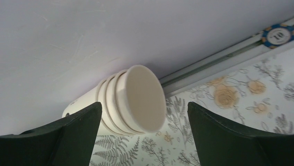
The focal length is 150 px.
With respect to the gripper tips, the lateral displacement of the blue poker chip near column 278, row 34 is 20 cm to the right.
Only counting the approach direction, the blue poker chip near column 278, row 34 is forward of the fingertip plane by 12 cm.
